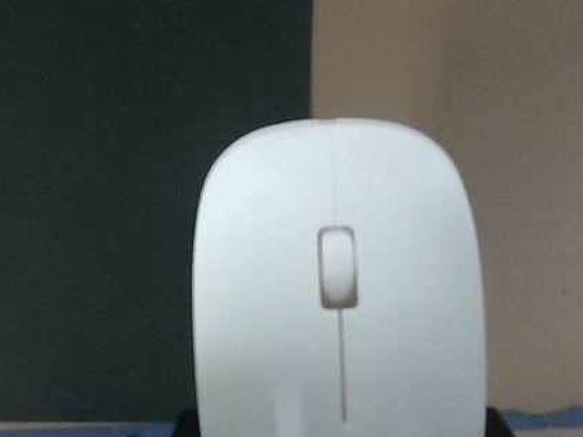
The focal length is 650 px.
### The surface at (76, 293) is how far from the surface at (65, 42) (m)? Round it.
0.09 meters

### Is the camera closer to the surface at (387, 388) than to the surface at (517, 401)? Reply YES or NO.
YES

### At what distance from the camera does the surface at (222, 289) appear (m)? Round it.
0.13 meters

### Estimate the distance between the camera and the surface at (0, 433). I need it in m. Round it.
0.26 meters

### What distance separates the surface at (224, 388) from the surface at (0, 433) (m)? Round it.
0.17 meters

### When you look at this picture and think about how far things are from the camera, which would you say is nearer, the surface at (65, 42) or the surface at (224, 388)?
the surface at (224, 388)

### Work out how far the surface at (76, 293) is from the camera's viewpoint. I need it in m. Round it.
0.25 meters

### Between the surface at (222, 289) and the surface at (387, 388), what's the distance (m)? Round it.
0.04 meters

